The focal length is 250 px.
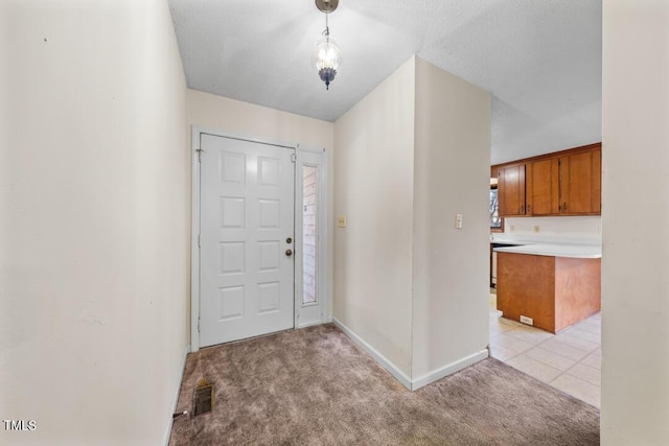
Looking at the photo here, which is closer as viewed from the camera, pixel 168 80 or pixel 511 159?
pixel 168 80

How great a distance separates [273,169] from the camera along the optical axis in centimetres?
269

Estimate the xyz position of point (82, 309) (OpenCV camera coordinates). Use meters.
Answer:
(-0.60, 0.21, 0.60)

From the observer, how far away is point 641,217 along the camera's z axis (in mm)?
860

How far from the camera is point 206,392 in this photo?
1.79 metres

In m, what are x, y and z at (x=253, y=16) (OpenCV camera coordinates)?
(-0.48, -1.24, 1.50)

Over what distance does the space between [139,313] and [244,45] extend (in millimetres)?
1770

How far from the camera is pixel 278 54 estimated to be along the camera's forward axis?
1835mm

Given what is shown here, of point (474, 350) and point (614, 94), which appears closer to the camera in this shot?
point (614, 94)

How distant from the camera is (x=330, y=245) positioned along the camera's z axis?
299 centimetres

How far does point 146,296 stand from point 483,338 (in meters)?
2.56

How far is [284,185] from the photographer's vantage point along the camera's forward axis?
274 centimetres

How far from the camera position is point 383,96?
85.8 inches

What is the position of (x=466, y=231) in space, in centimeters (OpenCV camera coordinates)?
(113, 7, 214)

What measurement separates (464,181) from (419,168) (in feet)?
1.68

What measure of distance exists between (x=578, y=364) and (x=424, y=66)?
9.30ft

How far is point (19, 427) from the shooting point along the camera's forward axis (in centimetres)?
42

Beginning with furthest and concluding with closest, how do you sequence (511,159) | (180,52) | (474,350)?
(511,159) > (474,350) > (180,52)

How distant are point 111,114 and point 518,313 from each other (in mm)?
4030

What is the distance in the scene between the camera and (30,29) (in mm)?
448

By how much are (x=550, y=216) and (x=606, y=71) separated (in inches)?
166

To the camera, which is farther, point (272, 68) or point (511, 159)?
point (511, 159)

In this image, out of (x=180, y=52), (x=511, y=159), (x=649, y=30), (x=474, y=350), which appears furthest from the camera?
(x=511, y=159)
